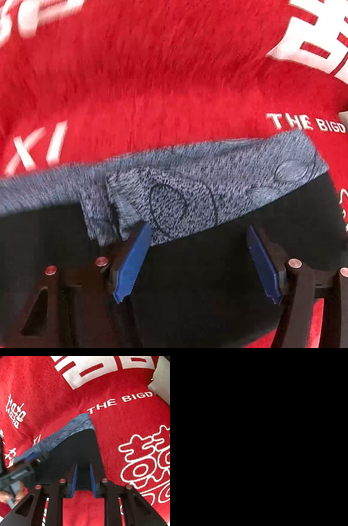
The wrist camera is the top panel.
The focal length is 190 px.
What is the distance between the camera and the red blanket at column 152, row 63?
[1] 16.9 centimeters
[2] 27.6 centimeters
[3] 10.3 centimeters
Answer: 1
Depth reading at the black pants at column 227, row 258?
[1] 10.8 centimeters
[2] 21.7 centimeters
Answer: 1
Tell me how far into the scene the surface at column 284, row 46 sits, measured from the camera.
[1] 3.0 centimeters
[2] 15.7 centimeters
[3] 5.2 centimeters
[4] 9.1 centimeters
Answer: 2
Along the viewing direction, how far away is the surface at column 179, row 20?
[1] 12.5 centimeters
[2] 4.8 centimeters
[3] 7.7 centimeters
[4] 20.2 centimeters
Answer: 1
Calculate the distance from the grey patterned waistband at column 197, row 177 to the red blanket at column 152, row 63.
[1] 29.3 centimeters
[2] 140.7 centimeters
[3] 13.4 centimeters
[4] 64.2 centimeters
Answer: 3
